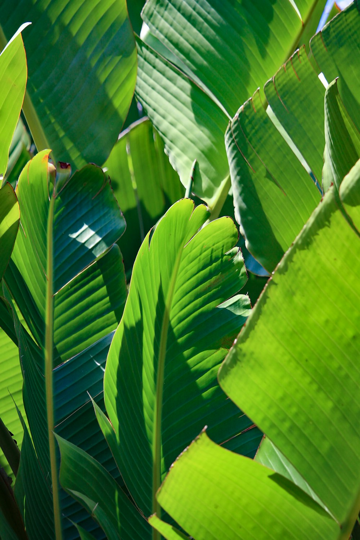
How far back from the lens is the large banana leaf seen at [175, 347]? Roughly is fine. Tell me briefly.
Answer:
5 feet from the camera.
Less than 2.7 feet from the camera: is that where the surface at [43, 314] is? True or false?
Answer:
False
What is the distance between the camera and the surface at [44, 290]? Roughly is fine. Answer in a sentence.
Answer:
It's about 5 feet away.
